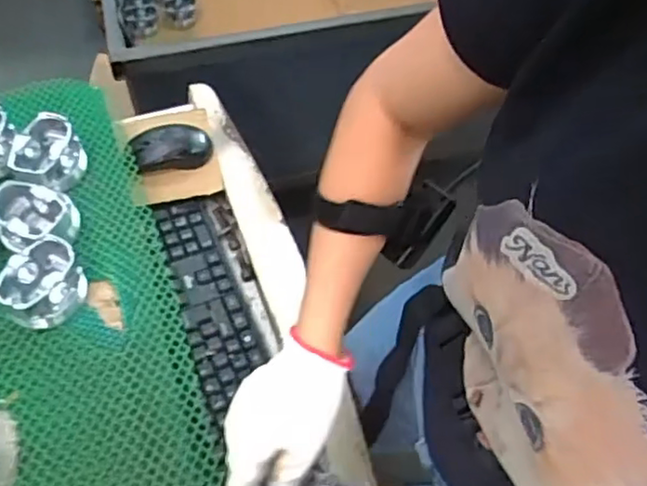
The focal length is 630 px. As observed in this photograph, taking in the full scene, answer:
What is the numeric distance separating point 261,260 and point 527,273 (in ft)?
1.729

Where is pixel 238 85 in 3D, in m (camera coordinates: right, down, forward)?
(-0.147, -0.270, 1.057)

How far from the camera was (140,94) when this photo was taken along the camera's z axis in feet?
3.298

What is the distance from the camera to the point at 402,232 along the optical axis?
0.488 meters

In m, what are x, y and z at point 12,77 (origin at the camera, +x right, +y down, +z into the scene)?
(-0.916, -0.486, 1.762)

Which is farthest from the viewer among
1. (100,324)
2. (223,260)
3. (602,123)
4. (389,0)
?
(389,0)

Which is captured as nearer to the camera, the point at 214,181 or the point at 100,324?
the point at 100,324

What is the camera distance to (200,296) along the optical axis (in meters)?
0.738

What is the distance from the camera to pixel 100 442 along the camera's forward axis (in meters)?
0.579

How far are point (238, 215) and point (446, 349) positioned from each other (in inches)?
14.56

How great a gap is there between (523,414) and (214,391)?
0.455 m

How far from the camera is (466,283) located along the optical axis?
31.5 centimetres

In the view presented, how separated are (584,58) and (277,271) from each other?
1.814 ft

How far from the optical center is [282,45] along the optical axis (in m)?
0.991

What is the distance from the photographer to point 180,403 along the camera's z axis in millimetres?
609

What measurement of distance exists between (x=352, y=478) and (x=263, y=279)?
0.807 feet

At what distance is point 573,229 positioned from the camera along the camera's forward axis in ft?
0.862

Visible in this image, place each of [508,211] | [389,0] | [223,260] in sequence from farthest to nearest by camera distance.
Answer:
1. [389,0]
2. [223,260]
3. [508,211]

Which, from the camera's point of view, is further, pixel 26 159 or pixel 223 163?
pixel 223 163

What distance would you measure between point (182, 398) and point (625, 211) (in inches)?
18.47

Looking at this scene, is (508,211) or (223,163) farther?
(223,163)

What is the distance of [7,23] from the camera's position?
174.6cm

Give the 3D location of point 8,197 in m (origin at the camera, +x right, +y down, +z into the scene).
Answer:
(-0.341, -0.049, 0.657)
